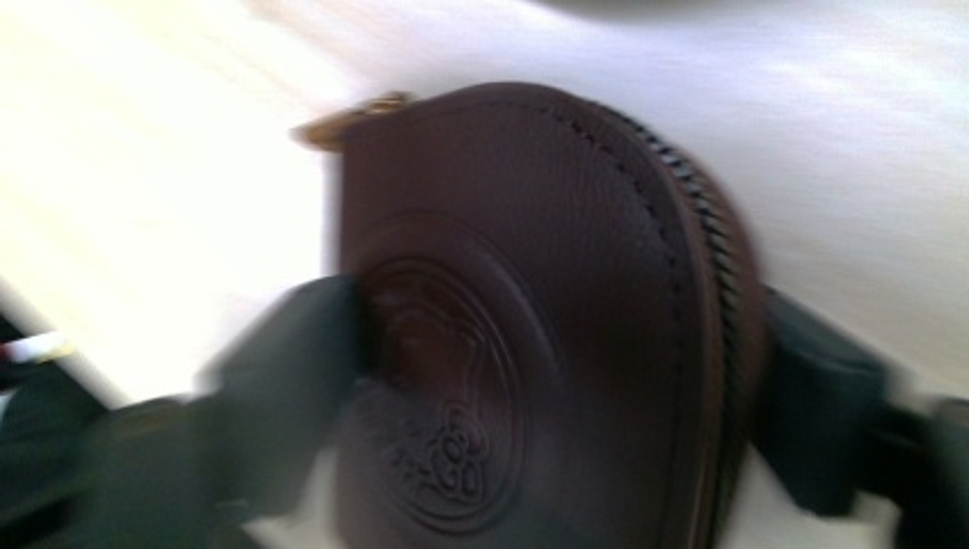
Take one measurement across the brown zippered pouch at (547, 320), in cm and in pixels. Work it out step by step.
True size ≈ 6.5 cm
Opposite edges: (370, 335), (762, 302)
Size in pixels = √((762 - 370)² + (335 - 302)²) = 393 px
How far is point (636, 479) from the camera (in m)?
0.07
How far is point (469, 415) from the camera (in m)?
0.08
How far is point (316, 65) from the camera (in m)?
0.12
